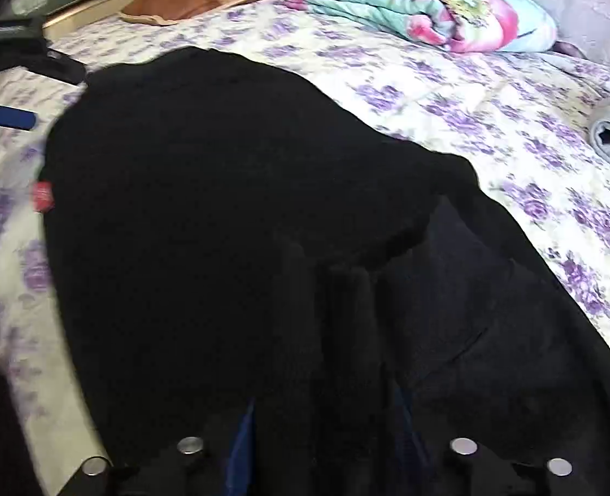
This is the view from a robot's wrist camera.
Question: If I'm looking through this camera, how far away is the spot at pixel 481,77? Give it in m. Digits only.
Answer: 0.358

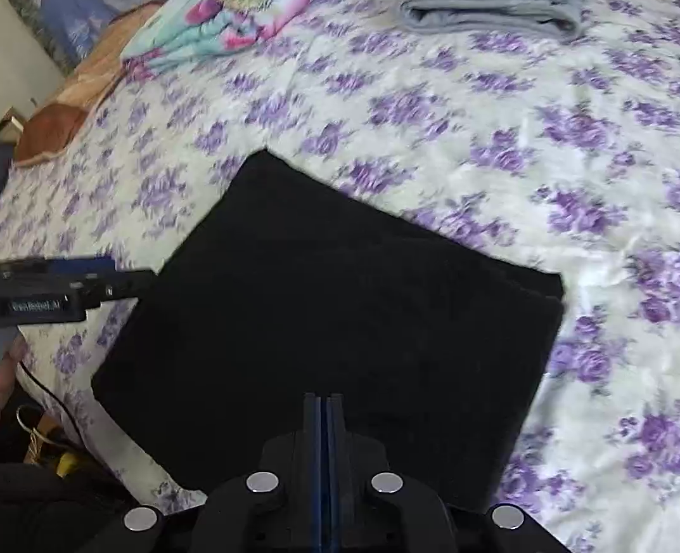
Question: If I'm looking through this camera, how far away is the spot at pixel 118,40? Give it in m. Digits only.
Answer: 0.759

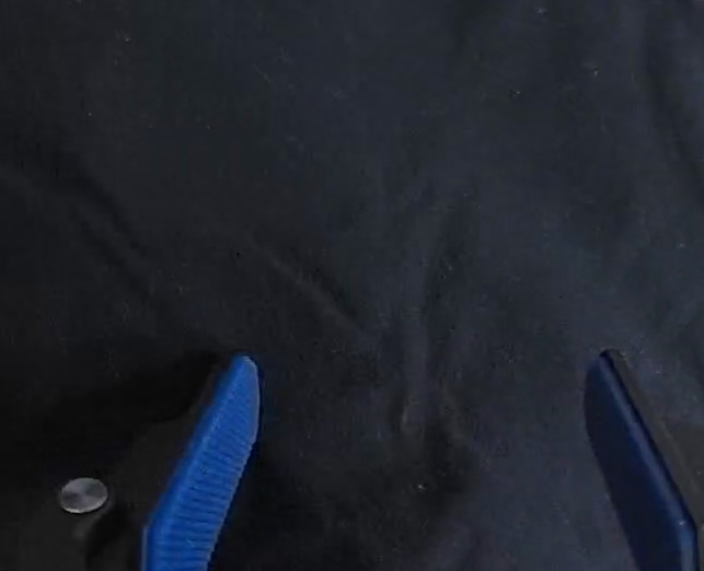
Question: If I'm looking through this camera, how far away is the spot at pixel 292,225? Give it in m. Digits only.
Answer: 0.124

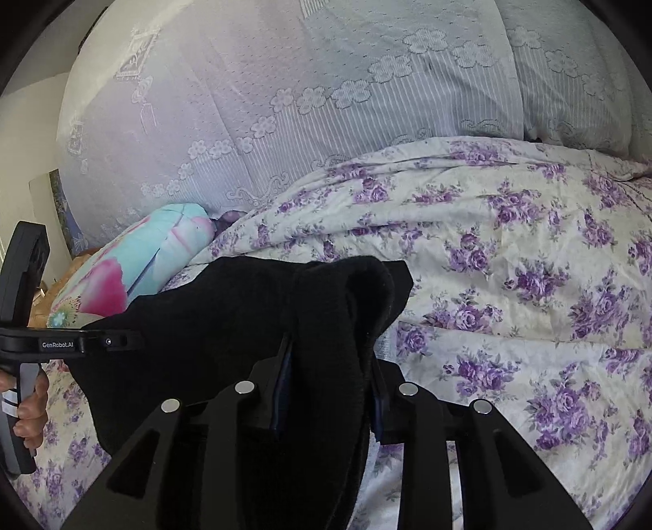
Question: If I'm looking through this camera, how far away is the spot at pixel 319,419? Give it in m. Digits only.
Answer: 0.090

